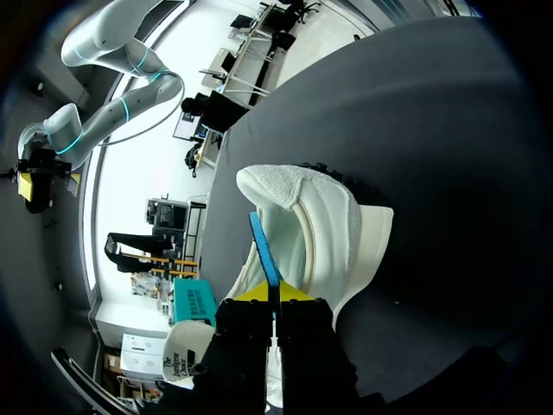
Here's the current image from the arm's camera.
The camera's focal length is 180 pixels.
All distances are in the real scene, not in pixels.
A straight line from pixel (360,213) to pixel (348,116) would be 0.137 m long.
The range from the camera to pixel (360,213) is 0.124 m.
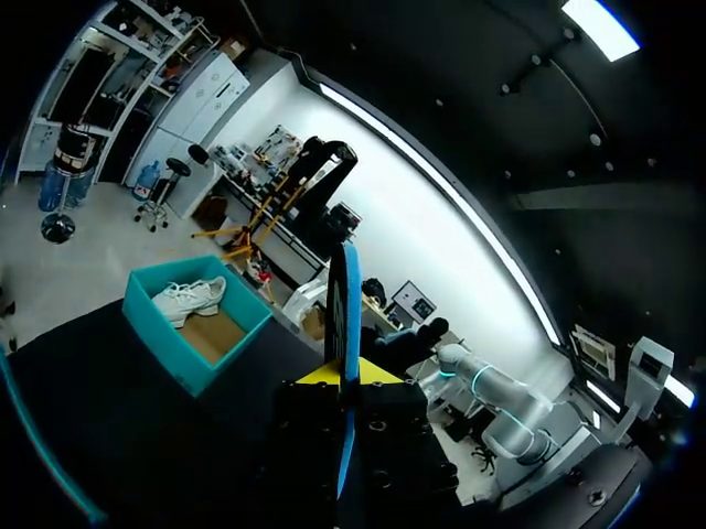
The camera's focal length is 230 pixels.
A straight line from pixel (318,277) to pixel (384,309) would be 0.994 m long.
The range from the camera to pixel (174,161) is 1.562 m.
